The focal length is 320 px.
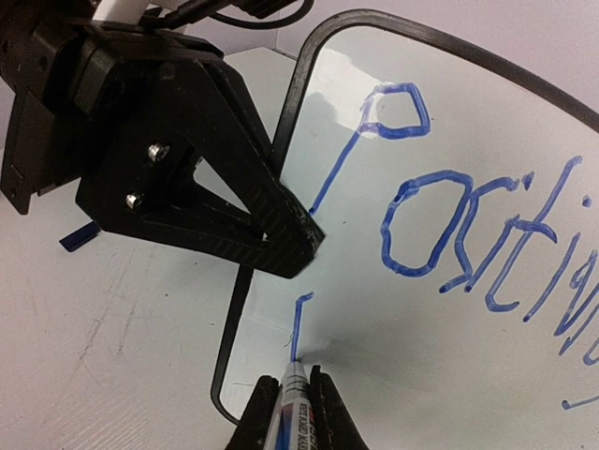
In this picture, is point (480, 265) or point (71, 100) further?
point (480, 265)

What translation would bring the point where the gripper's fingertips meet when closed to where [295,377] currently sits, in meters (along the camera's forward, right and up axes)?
(0.001, -0.001, 0.004)

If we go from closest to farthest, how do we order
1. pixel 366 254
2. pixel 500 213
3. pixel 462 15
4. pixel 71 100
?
pixel 71 100, pixel 500 213, pixel 366 254, pixel 462 15

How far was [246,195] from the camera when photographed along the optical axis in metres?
0.105

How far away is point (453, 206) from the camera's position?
100mm

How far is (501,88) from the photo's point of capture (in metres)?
0.082

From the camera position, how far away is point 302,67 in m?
0.100

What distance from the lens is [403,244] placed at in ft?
0.361

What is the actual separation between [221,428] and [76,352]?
0.413 feet

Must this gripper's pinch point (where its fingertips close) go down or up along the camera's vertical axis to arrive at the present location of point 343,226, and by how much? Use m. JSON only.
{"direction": "up", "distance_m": 0.052}

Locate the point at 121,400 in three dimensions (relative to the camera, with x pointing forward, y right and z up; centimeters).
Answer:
(18.4, -12.1, -12.2)

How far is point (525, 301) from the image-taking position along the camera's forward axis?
0.329 ft

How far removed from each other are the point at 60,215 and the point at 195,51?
275mm

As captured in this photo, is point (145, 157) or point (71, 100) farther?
point (145, 157)

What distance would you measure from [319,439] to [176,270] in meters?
0.222

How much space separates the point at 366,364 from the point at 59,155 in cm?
14.3

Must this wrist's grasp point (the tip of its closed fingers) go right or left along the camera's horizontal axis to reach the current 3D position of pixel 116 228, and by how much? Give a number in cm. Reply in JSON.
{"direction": "left", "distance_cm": 6.9}

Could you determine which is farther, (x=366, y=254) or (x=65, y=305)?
(x=65, y=305)

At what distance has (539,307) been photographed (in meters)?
0.099

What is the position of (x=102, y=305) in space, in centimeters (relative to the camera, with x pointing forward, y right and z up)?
(22.9, -15.6, -6.3)

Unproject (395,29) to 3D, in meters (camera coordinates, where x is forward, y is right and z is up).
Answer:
(0.086, 0.033, 0.063)

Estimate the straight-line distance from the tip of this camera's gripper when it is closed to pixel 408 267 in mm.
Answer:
57

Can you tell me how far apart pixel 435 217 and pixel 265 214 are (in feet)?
0.192

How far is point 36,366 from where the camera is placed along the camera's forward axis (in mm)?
183

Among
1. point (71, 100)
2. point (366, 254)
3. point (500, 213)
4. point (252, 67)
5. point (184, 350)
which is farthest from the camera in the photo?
point (252, 67)

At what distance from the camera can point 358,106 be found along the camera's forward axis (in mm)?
99

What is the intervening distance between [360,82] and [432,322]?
9.3cm
